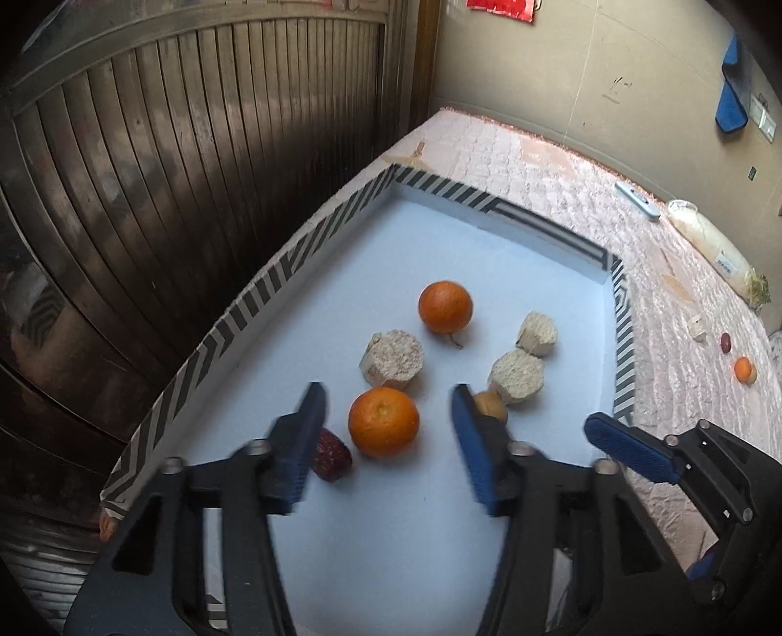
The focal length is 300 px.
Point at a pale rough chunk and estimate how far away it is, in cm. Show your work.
Position in the image: (392, 361)
Endpoints: (366, 349), (418, 372)
Size in pixels = √((418 − 366)² + (372 − 349)²) = 57 px
Physical size ≈ 2.9 cm
Distance = focal length × physical size / size in pixels = 300 × 2.9 / 57 = 15.3 cm
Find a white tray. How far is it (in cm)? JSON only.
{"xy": [392, 548], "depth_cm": 11.5}
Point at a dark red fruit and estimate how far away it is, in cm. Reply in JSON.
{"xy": [332, 462], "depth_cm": 12.4}
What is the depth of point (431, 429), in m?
0.152
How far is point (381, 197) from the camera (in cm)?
25.2
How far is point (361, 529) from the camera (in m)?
0.120
